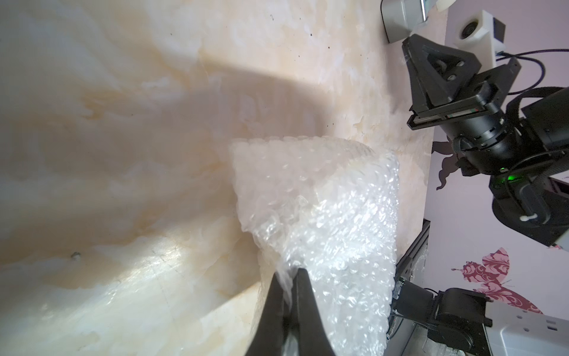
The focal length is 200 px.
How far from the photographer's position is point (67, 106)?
0.078m

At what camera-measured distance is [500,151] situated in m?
0.247

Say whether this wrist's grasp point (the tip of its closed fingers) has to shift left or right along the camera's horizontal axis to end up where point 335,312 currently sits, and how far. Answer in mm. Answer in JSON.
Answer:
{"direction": "right", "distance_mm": 28}

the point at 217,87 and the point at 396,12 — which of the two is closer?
the point at 217,87

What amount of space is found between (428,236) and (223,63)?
73.5 centimetres

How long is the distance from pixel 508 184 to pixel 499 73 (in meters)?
0.127

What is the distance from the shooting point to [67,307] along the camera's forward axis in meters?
0.085

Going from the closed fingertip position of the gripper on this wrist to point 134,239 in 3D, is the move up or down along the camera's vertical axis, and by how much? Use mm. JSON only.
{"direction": "up", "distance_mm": 20}

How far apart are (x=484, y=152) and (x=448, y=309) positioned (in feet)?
0.839

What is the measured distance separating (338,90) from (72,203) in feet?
0.687

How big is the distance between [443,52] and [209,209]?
297 mm

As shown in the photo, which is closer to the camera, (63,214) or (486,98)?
(63,214)

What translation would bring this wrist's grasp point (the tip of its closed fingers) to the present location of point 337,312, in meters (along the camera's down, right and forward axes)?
(0.023, 0.029, 0.016)

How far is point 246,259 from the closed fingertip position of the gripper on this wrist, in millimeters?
63

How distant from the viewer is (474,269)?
57.6 centimetres

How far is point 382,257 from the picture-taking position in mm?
141

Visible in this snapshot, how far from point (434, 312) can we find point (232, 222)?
42.9 centimetres

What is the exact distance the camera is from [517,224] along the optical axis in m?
0.240

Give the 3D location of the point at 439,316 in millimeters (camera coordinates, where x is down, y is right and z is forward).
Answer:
(231, 265, 341)

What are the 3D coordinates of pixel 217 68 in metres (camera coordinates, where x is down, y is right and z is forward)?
(-0.057, -0.040, 0.116)

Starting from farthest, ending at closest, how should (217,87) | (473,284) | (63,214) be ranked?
(473,284), (217,87), (63,214)

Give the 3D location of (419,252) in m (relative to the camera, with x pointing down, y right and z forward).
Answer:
(0.206, 0.373, 0.554)

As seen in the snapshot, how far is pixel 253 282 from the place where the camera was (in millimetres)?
157

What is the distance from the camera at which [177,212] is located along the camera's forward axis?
11.1 cm

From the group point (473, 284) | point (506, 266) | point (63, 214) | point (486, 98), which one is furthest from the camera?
point (473, 284)

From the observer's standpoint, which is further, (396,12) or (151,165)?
(396,12)

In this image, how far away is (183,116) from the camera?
0.350 feet
